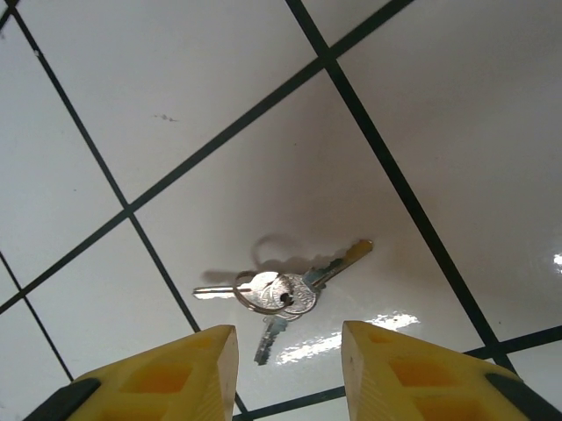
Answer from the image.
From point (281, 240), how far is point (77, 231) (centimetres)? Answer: approximately 10.2cm
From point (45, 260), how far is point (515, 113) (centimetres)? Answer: approximately 20.5cm
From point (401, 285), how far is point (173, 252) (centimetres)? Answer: approximately 8.8cm
